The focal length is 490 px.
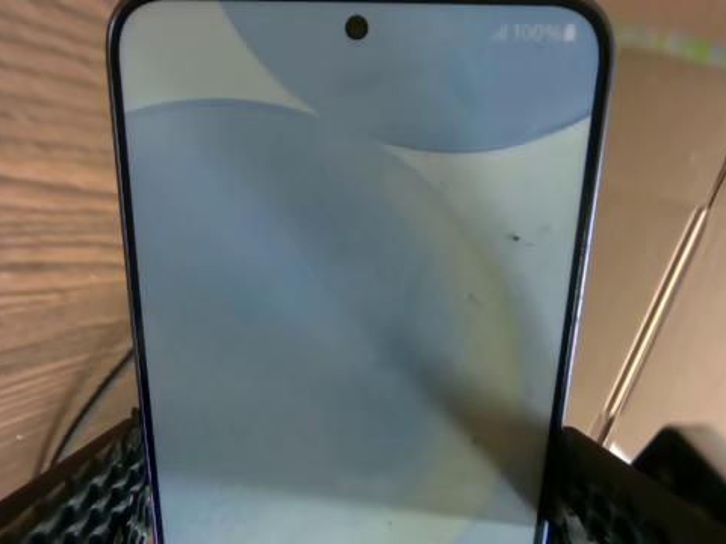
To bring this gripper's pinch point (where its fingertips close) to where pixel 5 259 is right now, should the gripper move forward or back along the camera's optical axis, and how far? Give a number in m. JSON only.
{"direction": "forward", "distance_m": 0.073}

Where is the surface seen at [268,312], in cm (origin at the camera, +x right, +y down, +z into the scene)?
(-1.6, 0.7, 8.2)

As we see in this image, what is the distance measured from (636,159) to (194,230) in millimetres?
904

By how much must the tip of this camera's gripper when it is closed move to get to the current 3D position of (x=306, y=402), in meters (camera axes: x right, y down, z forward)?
(-0.008, -0.011, -0.009)

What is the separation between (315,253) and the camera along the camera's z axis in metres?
0.080

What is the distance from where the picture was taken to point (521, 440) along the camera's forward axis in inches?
3.40

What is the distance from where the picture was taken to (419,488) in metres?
0.090

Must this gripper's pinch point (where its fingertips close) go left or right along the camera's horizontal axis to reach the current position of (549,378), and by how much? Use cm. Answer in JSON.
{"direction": "right", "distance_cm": 3.4}

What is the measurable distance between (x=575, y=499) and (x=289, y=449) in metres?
0.050

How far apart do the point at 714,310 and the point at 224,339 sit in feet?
3.104

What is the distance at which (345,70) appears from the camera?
7.4 cm

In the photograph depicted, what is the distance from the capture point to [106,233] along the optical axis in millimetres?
208

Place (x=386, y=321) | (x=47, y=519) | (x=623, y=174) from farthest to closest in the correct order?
(x=623, y=174) → (x=386, y=321) → (x=47, y=519)

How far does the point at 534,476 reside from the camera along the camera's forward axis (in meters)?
0.088

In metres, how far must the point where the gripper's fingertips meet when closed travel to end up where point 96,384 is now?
0.190

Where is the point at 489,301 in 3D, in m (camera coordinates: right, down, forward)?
(0.021, 0.005, 0.081)

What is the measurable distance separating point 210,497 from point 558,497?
63 millimetres

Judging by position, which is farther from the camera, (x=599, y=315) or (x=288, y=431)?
(x=599, y=315)

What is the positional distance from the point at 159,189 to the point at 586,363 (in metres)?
0.916

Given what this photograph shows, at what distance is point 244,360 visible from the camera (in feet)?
0.275

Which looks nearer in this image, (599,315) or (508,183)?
(508,183)

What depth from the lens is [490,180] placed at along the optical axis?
0.077m

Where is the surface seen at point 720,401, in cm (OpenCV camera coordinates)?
(59.8, 21.6, 82.0)

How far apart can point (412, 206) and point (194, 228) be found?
0.116 ft

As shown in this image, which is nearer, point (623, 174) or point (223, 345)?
point (223, 345)

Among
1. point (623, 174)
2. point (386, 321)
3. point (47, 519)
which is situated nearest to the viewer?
point (47, 519)

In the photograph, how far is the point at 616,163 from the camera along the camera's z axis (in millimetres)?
830
